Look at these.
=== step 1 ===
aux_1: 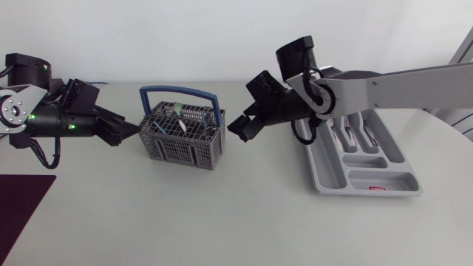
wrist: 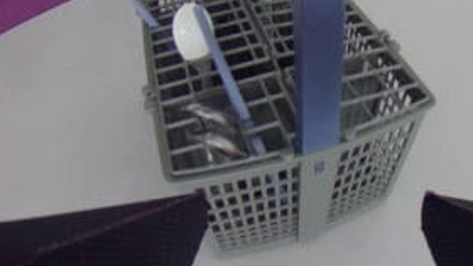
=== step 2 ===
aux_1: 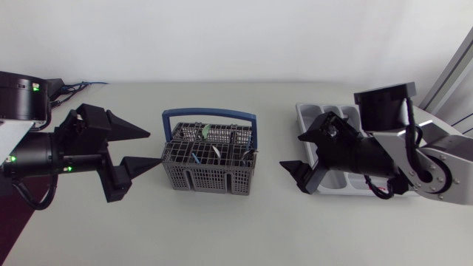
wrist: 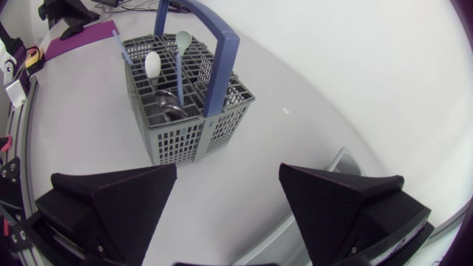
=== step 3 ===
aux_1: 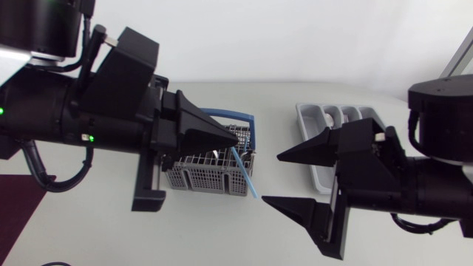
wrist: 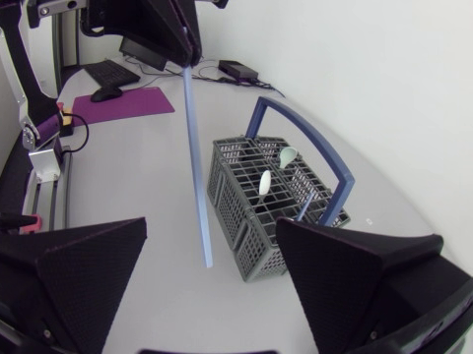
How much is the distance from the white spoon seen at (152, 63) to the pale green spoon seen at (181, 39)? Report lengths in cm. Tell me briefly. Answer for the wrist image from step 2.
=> Best guess: 6.6 centimetres.
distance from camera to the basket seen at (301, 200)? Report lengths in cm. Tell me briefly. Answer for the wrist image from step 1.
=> I'd say 21.3 centimetres.
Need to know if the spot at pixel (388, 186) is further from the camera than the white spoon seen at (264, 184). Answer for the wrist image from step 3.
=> Yes
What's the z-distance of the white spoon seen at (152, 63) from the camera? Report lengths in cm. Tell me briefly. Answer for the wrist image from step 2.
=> Roughly 18.8 centimetres from the viewpoint.
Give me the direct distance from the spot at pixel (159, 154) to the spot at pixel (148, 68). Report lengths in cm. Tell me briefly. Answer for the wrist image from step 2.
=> I get 11.1 centimetres.
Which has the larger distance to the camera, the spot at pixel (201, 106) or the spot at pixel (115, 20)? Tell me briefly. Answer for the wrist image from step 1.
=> The spot at pixel (115, 20) sits farther back.
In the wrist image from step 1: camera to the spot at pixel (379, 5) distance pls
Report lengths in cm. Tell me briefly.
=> The depth is 44.9 centimetres.
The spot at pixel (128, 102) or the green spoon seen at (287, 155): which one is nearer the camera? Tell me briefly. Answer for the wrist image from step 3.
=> It looks like the green spoon seen at (287, 155) is nearer.
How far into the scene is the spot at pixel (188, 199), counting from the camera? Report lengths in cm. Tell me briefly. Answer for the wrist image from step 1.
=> Approximately 10.0 centimetres.
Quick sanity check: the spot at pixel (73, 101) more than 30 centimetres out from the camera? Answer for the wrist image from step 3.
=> Yes
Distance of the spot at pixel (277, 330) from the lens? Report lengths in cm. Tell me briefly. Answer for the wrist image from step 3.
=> That's 26.8 centimetres.
